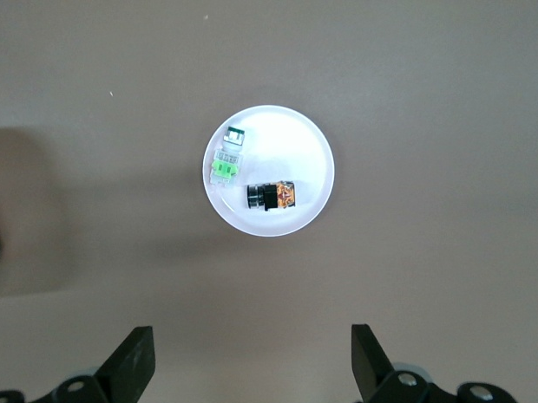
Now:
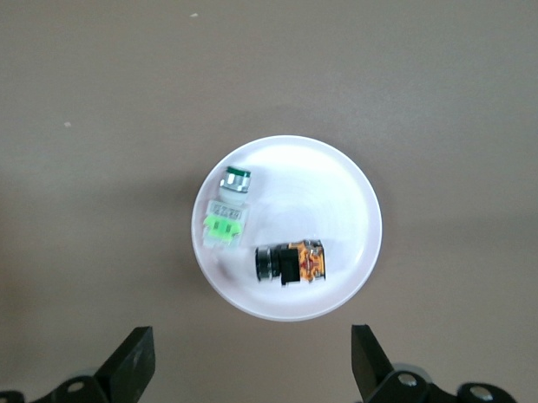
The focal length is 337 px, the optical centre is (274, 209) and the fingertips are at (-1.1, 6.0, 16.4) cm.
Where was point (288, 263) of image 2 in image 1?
[269, 195]
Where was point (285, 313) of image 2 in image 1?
[266, 231]
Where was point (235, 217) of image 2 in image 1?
[233, 162]
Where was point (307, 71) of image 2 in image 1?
[285, 60]
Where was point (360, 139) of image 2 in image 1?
[322, 111]
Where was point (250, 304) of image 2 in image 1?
[242, 226]
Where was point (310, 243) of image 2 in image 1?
[285, 182]
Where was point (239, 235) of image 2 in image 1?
[236, 175]
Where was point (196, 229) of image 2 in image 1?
[206, 170]
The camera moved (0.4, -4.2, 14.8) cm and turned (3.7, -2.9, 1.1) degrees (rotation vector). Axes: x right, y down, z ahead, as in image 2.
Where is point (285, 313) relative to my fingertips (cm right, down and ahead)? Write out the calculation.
Match in image 1: (266, 231)
Lens distortion: small
With the camera's turn undone = (266, 231) rotated by (-3.7, 2.9, -1.1) degrees = (284, 253)
Parallax in y = 253 − 313 = -60 px
Pixels from centre = 253 − 209 = 44 px
Depth = (focal length × move down − pixels from centre × move ahead) ÷ parallax = (337 × (-4.2) − 44 × 14.8) ÷ (-60) = (-1415.4 − 651.2) ÷ (-60) = -2066.6 ÷ (-60) = 34.4 cm
Right of the camera = (x − centre x) × depth ÷ focal length = (285 − 274) × 34.4 ÷ 337 = 1.1 cm
Down from the camera = (y − centre y) × depth ÷ focal length = (313 − 209) × 34.4 ÷ 337 = 10.6 cm
Offset = (right, down, depth) − fingertips = (1.1, 10.6, 34.4) − (-1.1, 6.0, 16.4) = (2.2, 4.6, 18.0) cm
Is that point where the fingertips would close? no
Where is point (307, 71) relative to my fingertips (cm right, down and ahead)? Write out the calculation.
Match in image 1: (285, 60)
Lens distortion: small, but there's too little parallax to triangulate reliably
Estimated depth ≈ 31.8 cm
Right of the camera = (x − centre x) × depth ÷ focal length = (307 − 274) × 31.8 ÷ 337 = 3.1 cm
Down from the camera = (y − centre y) × depth ÷ focal length = (71 − 209) × 31.8 ÷ 337 = -13.0 cm
Offset = (right, down, depth) − fingertips = (3.1, -13.0, 31.8) − (-1.1, 6.0, 16.4) = (4.2, -19.0, 15.4) cm
Is that point where the fingertips would close? no
